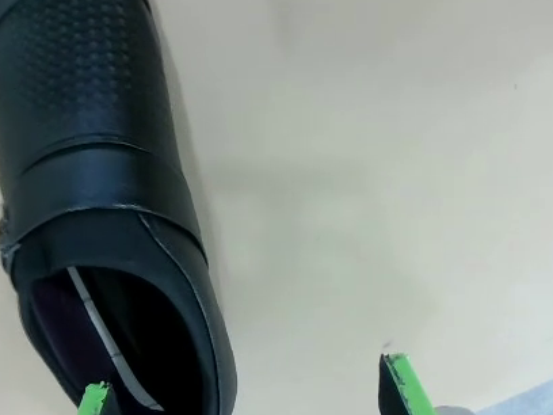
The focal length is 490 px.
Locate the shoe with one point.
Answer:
(90,166)

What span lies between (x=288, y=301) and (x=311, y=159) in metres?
0.077

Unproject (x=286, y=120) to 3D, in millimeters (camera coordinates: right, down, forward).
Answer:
(5, -41, 230)

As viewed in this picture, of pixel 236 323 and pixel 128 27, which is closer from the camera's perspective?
pixel 128 27

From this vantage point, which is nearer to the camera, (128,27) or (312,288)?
(128,27)

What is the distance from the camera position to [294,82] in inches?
8.82

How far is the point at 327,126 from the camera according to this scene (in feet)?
0.755

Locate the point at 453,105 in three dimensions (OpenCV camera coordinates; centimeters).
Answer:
(8.5, -4.9, 22.5)

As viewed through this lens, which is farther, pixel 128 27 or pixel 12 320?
pixel 12 320

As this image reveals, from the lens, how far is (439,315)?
10.21 inches

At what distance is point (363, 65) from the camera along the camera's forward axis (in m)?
0.221

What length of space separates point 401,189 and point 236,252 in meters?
0.089

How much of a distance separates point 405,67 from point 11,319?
265 millimetres

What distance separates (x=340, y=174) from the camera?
0.237 m

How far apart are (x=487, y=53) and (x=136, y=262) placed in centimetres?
18.4

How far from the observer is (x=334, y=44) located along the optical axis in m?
0.218

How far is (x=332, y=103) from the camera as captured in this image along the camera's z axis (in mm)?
227

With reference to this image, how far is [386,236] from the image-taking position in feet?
0.808
